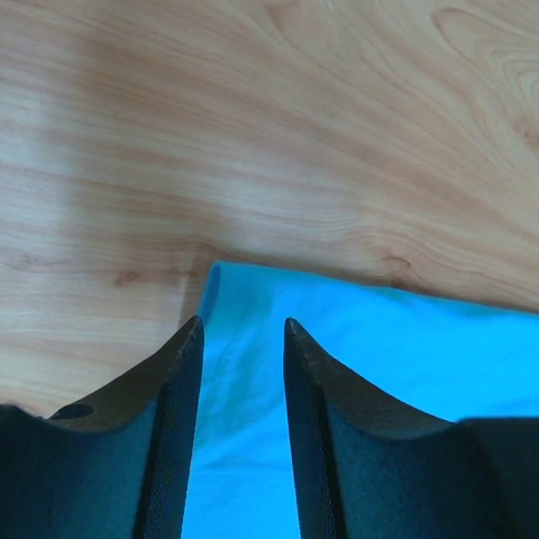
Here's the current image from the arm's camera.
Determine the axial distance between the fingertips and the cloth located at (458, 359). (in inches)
1.0 in
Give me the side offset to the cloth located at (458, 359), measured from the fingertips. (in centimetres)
Right by 10.4 cm
